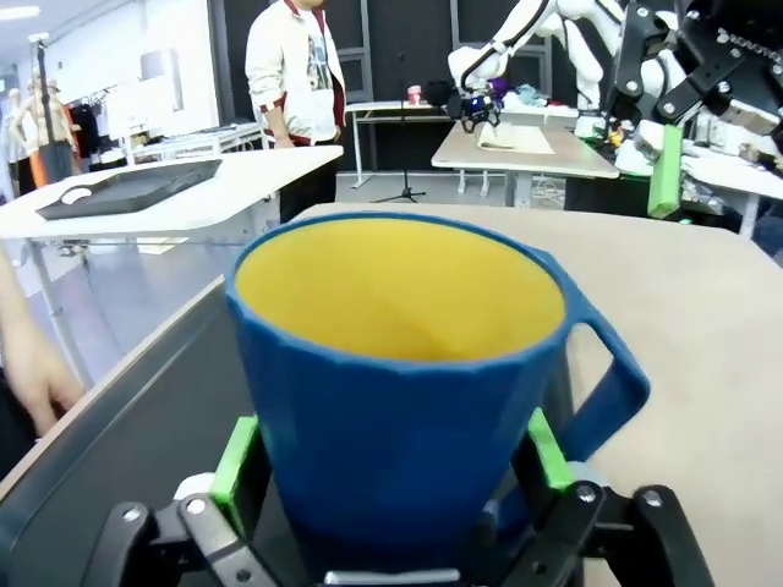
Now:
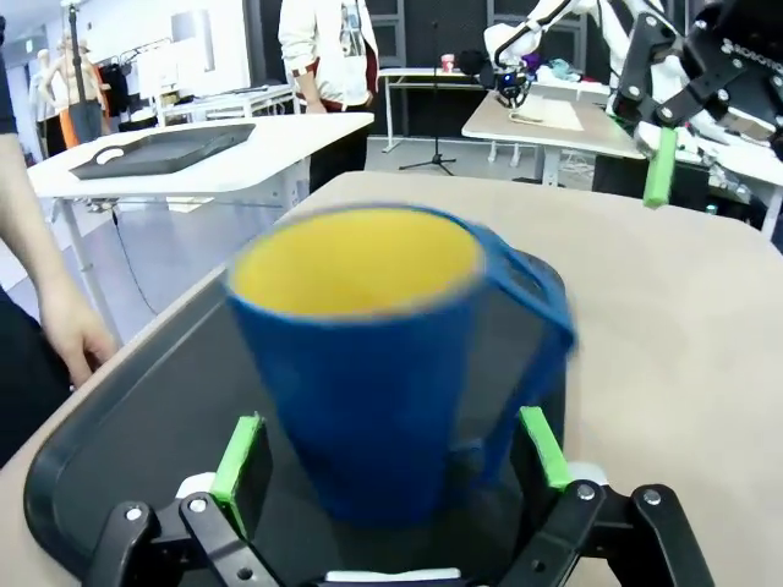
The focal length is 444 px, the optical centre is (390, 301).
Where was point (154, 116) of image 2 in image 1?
[124, 157]
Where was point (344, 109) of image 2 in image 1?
[312, 144]
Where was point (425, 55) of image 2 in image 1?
[391, 88]
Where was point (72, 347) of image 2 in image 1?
[37, 397]
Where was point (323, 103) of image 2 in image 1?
[291, 138]
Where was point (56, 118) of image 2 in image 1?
[27, 159]
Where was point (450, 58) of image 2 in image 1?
[417, 89]
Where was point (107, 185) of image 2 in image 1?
[74, 225]
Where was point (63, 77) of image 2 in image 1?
[33, 117]
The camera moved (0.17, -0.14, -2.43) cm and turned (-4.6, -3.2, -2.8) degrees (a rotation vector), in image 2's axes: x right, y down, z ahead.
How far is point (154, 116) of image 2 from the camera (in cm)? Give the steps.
In image 1: (124, 157)
Lens distortion: too large to triangulate
Estimated depth ≈ 315.5 cm
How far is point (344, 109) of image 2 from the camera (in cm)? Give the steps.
In image 1: (312, 144)
Lens distortion: too large to triangulate
Estimated depth ≈ 180.9 cm
